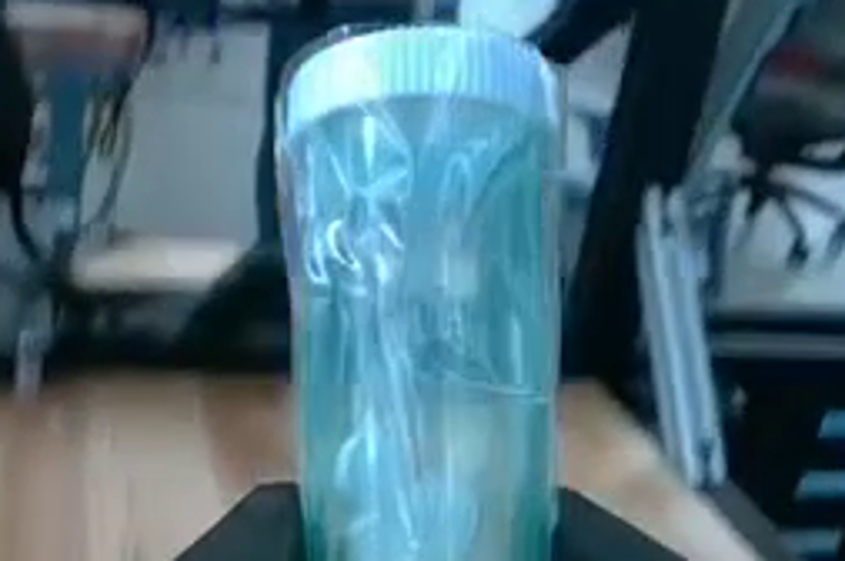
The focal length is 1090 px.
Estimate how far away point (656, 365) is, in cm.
55.7
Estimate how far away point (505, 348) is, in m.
0.097
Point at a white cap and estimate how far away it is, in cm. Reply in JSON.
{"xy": [405, 61], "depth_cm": 9.2}
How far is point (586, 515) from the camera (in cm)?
9.8
